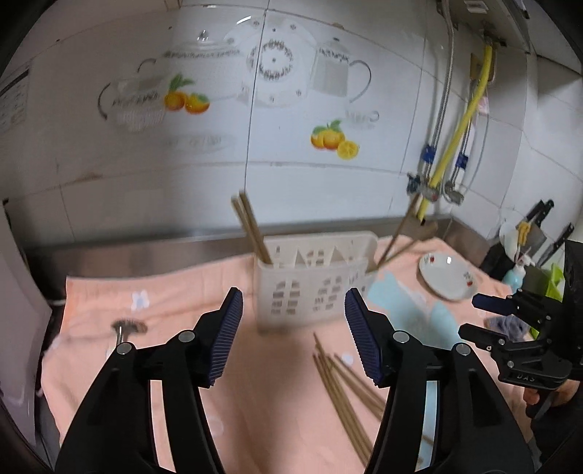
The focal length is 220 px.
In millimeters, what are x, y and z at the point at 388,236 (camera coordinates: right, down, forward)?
(223, 0, 497)

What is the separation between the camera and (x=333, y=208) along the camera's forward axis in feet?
1.402

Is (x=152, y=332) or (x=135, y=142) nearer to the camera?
(x=135, y=142)

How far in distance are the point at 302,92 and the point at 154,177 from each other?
0.252 meters

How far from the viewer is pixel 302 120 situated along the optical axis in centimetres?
31.3

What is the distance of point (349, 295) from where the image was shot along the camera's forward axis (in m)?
0.111

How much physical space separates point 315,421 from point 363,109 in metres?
0.482

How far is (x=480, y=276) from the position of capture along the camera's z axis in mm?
444

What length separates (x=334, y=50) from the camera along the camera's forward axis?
0.848 feet

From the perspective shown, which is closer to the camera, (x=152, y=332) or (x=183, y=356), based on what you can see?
(x=183, y=356)

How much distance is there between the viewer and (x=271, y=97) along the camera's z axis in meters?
0.277

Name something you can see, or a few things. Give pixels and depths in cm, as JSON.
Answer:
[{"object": "steel ledge", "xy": [146, 252], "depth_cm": 30.1}, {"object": "cream slotted utensil holder", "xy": [313, 281], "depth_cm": 28.4}, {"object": "metal spoon", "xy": [126, 328], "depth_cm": 24.1}]

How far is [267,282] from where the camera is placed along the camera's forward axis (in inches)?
10.57

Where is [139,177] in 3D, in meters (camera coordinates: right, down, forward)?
(-0.227, -0.086, 0.264)

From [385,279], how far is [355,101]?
1.247 ft

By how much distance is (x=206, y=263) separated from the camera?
352 millimetres

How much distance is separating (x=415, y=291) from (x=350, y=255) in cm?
22.8

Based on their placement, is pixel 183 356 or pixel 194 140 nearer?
pixel 183 356
